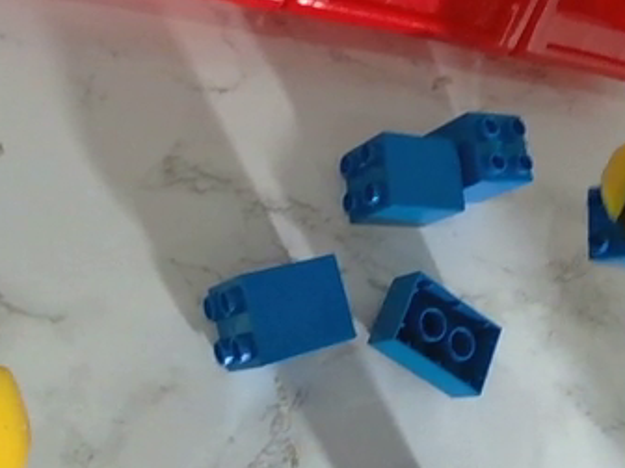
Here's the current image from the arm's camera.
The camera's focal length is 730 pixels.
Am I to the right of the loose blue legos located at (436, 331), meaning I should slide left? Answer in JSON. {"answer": false}
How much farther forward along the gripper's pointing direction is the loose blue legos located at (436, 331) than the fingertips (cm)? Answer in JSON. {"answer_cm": 15.9}
